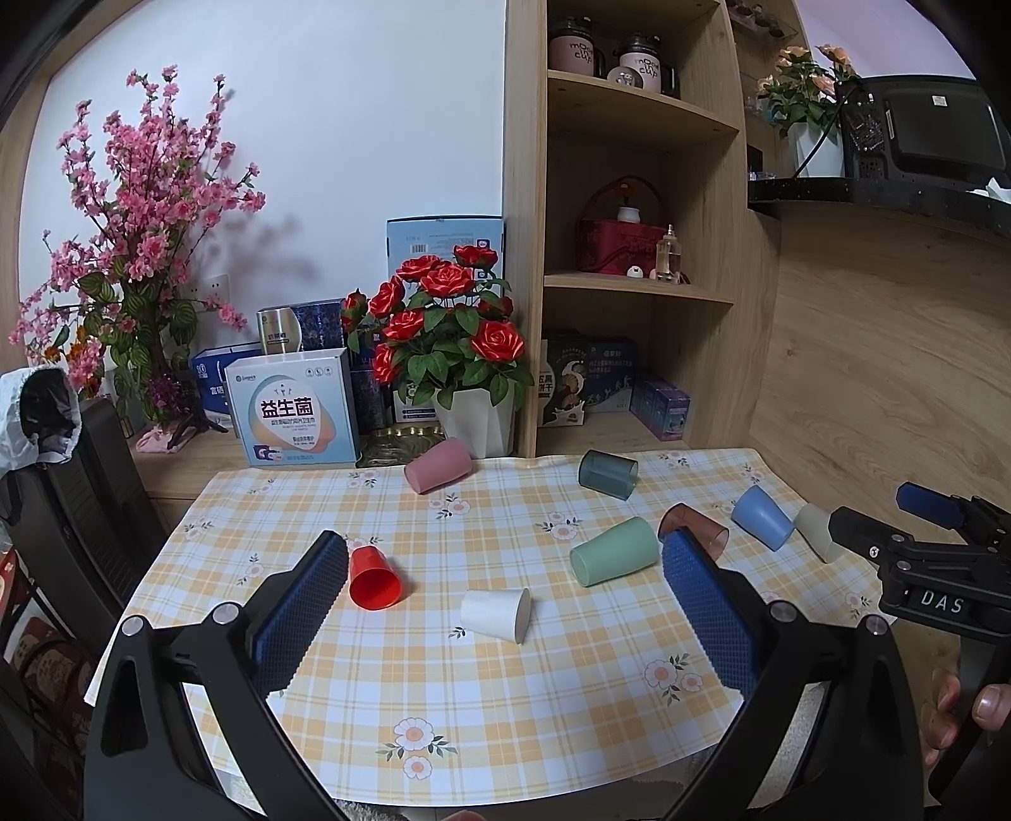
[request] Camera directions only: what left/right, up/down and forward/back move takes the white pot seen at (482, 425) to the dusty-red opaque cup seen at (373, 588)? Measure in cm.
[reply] left by 12.7 centimetres / down by 20.3 centimetres / back by 26.7 centimetres
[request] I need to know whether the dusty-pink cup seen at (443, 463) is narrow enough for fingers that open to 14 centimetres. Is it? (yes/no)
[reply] yes
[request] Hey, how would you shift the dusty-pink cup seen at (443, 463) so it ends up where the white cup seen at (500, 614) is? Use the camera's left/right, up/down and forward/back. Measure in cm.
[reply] right by 9.8 centimetres / down by 12.8 centimetres / back by 28.8 centimetres
